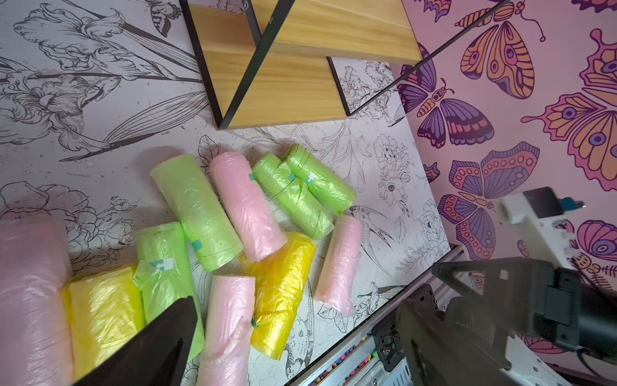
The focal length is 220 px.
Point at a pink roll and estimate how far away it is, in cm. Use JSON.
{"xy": [245, 204], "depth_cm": 28.3}
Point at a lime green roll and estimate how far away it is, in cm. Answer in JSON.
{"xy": [333, 192], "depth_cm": 36.2}
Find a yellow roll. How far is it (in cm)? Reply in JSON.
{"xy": [281, 272], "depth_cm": 28.7}
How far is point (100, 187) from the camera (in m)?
0.25
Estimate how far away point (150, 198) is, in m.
0.27
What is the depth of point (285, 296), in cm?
27.7
